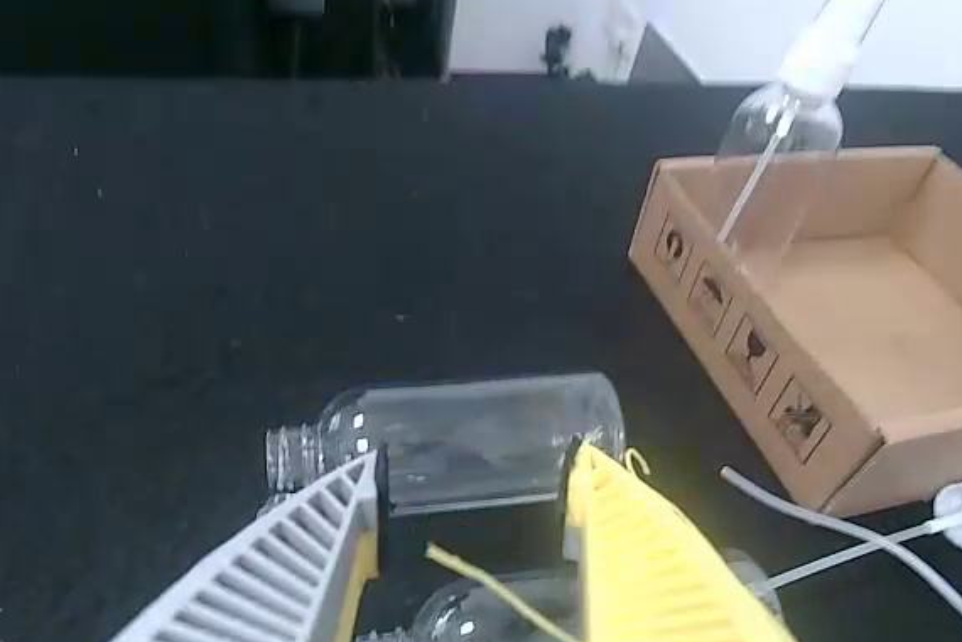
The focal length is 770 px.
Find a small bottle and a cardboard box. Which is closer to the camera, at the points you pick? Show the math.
Small bottle: pixel (790, 117), depth ≈ 30.4 cm
Cardboard box: pixel (868, 367), depth ≈ 34.1 cm
Depths: 30.4 < 34.1
Closer: small bottle
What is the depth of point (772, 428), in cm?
29.4
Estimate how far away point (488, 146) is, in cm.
43.5
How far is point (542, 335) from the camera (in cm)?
33.4
